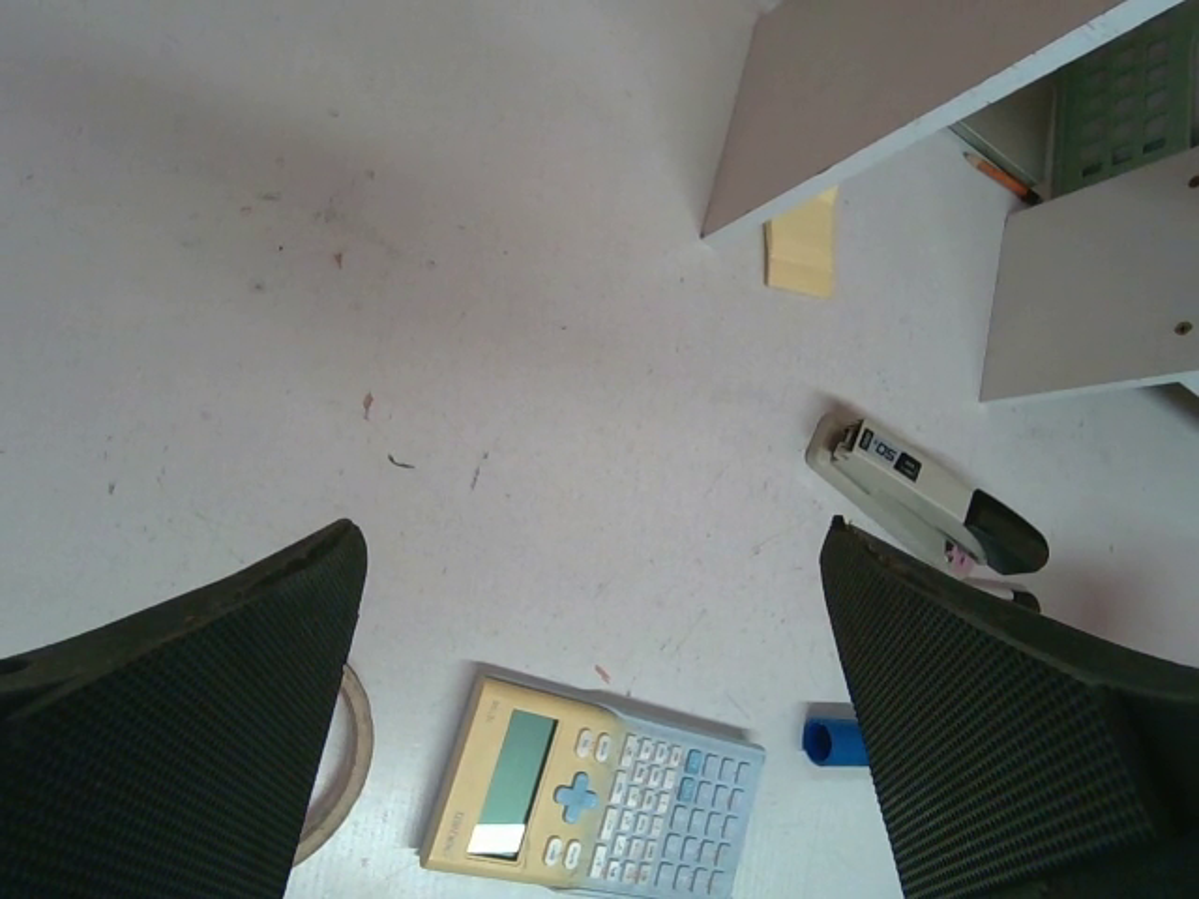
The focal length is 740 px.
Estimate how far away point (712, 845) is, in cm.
35.5
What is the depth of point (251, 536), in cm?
28.5
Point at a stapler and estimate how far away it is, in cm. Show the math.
Position in the image: (947, 523)
Opposite edges: (813, 435), (1026, 572)
Size in the image = √((1026 − 813)² + (572 − 435)²) = 253 px
Real size ≈ 15.0 cm
Depth = focal length × real size / size in the image = 740 × 15.0 / 253 = 43.9 cm
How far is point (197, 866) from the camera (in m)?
0.088
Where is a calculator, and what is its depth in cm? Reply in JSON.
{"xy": [572, 791], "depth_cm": 32.3}
